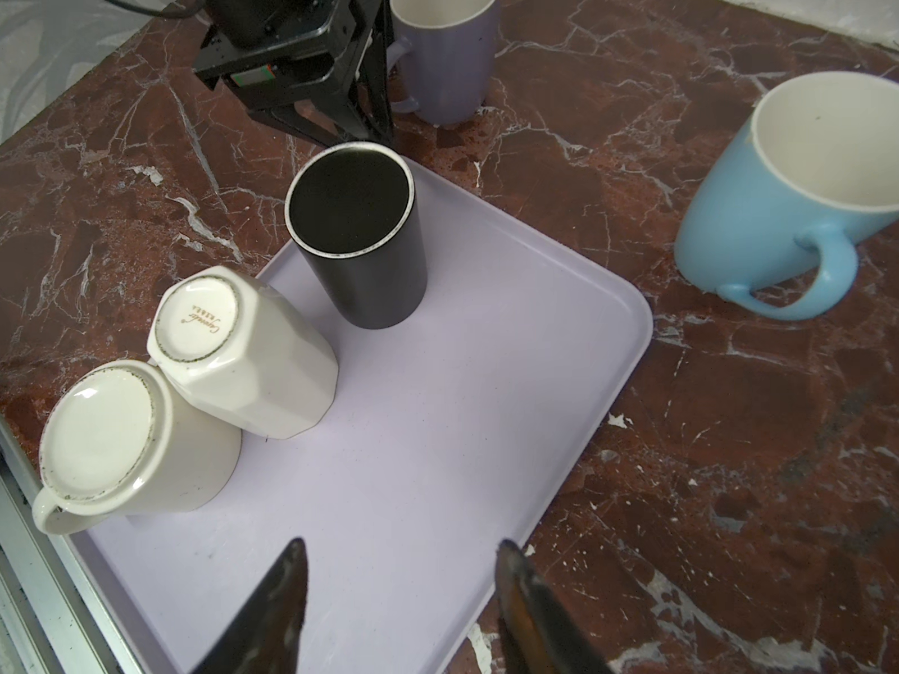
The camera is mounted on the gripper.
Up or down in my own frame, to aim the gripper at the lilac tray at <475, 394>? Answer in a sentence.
For pointing at the lilac tray at <475, 394>, the required vertical shift in the end effector's frame is down.
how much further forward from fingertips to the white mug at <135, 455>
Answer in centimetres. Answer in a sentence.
The fingertips would draw even with the white mug at <135, 455> after a forward move of 9.4 centimetres.
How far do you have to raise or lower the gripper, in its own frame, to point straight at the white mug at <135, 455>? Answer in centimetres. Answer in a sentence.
The up/down move of the end effector in its own frame that lines it up with the white mug at <135, 455> is 5.6 centimetres down.
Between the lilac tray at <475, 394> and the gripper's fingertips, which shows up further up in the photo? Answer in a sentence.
The lilac tray at <475, 394> is further up in the photo.
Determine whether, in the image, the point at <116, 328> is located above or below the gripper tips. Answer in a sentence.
In the image, the point at <116, 328> is above the gripper tips.
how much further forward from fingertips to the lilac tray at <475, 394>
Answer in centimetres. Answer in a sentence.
The fingertips would draw even with the lilac tray at <475, 394> after a forward move of 16.4 centimetres.
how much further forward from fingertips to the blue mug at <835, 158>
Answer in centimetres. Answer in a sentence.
The fingertips would draw even with the blue mug at <835, 158> after a forward move of 17.7 centimetres.
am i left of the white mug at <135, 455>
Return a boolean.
false
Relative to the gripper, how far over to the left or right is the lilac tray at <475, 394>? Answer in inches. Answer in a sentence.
Laterally, the lilac tray at <475, 394> lies away from the gripper tips by 2.1 inches to the right.
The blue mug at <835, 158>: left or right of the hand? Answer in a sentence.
Relative to the gripper, the blue mug at <835, 158> is on the right.
